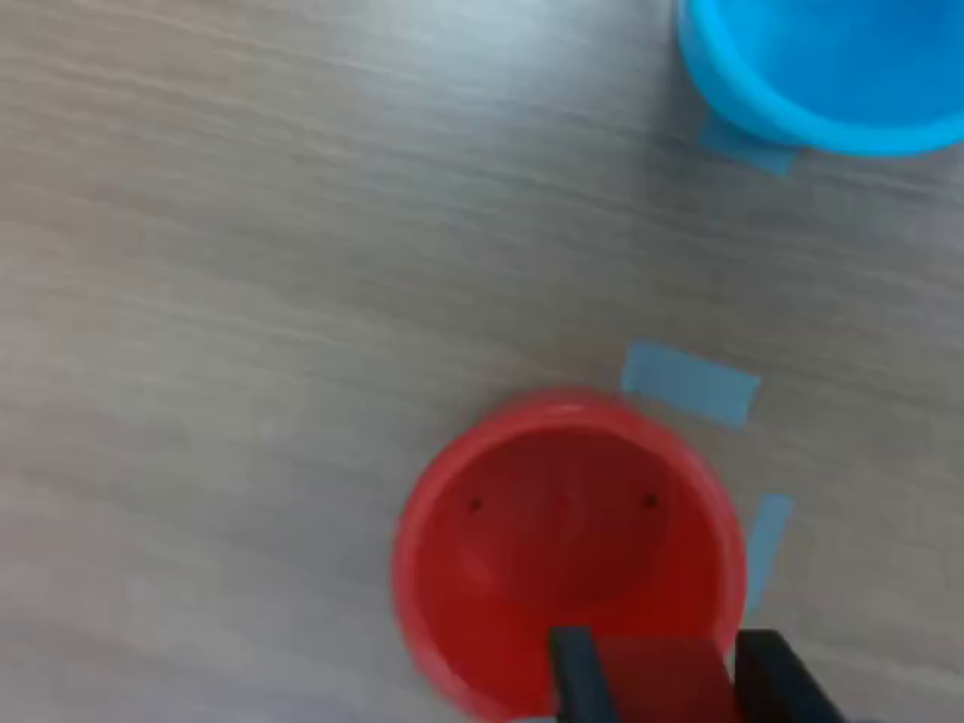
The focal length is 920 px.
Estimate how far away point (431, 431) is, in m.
0.320
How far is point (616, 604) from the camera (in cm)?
30.8
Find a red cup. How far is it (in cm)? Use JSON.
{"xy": [567, 512], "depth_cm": 31.4}
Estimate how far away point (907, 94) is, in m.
0.277
